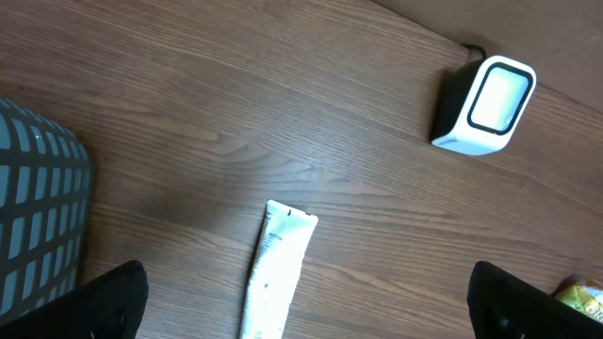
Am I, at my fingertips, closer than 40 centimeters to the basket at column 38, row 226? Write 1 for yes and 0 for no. 1
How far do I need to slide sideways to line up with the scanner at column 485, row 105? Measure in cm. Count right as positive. 23.6
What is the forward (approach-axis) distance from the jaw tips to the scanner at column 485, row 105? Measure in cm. 32.0
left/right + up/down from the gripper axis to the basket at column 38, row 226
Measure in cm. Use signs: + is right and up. [-20.9, -7.2]
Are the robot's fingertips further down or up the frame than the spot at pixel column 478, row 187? down
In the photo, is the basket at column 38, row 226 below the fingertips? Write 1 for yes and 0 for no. 0
